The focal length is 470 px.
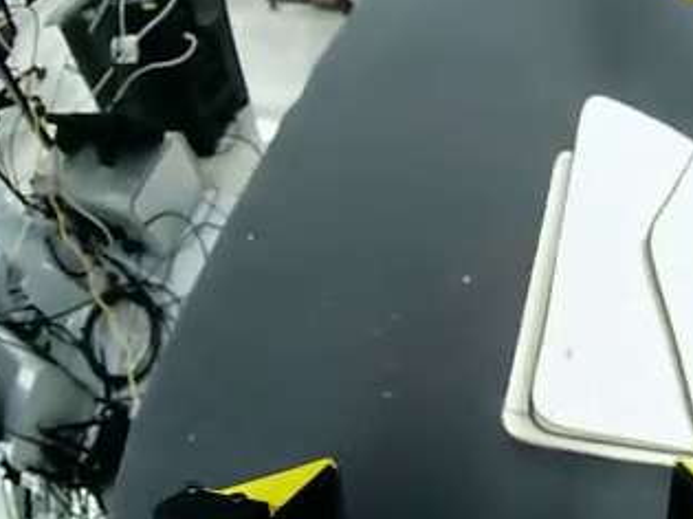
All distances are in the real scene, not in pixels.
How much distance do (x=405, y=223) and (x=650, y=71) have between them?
293 mm

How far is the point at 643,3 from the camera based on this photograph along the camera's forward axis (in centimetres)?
41.7

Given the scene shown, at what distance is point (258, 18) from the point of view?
1793mm

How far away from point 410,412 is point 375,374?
1.07 inches

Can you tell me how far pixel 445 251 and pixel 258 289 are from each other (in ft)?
0.371

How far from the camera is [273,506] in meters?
0.088

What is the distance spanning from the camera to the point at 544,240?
25.9cm

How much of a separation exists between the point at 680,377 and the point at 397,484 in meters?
0.147

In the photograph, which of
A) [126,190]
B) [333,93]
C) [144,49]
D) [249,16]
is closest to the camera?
[333,93]

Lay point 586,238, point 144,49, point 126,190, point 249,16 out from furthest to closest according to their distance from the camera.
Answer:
point 249,16
point 144,49
point 126,190
point 586,238

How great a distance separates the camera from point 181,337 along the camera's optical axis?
0.266 meters

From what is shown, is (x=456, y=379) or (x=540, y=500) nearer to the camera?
(x=540, y=500)

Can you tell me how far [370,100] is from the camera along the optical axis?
34.5cm

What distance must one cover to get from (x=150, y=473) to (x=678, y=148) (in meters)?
0.368

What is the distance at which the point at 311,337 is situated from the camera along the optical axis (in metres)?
0.255

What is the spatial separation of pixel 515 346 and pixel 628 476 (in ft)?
0.313

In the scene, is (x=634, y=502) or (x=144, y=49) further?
(x=144, y=49)

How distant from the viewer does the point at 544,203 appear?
0.281 meters

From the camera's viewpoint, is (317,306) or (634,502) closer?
(634,502)

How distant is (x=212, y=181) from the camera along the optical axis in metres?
1.299

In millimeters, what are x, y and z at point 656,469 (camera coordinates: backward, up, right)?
(-190, -114, 158)

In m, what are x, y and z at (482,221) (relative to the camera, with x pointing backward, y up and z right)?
(-0.279, 0.024, 0.083)

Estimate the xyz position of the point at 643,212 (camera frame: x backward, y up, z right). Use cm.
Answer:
(-20.7, 2.8, 15.2)
